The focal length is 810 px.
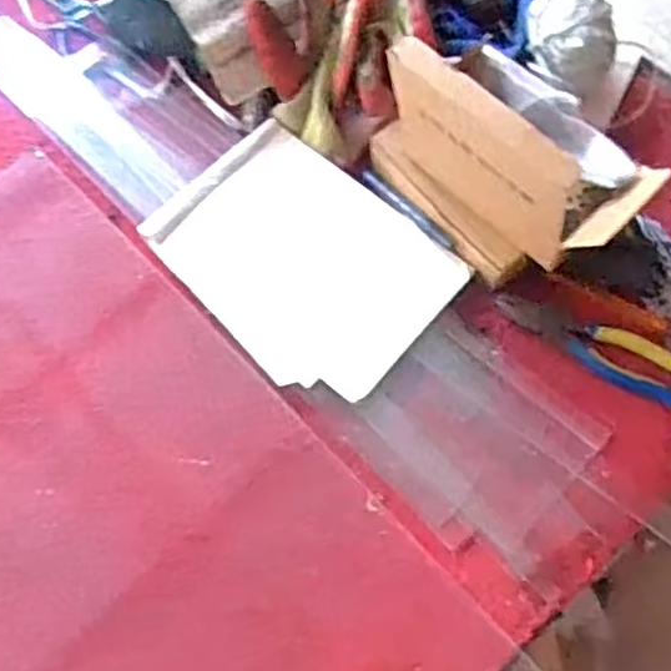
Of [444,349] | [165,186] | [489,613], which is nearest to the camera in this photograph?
[489,613]

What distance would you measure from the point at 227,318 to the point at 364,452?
0.579ft

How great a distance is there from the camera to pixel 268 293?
2.446 feet

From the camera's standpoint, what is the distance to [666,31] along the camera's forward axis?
2.03 m

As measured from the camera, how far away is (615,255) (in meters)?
0.77

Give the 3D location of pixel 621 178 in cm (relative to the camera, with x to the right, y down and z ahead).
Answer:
(24.7, -13.5, 68.3)

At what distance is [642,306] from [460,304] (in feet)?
0.55

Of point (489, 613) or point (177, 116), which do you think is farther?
point (177, 116)

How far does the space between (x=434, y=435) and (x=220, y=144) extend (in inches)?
14.58

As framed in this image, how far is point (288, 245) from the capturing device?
76.2cm

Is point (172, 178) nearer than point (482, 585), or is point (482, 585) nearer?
point (482, 585)

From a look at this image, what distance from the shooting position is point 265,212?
0.77 m

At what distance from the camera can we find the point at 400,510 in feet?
2.21

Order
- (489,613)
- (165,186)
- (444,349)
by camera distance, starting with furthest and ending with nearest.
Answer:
(165,186), (444,349), (489,613)

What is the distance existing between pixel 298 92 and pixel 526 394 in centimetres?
36.7

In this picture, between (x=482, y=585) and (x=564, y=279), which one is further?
(x=564, y=279)

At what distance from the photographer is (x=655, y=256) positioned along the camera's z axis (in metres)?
0.76

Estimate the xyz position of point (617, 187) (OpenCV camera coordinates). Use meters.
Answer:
(0.243, -0.127, 0.682)

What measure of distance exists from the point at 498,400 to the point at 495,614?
0.18 metres

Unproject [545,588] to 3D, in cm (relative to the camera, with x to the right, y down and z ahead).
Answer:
(16.9, 20.3, 64.6)

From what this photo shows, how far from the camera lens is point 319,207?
773mm

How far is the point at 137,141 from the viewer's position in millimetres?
838

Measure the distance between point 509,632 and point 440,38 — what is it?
580 millimetres
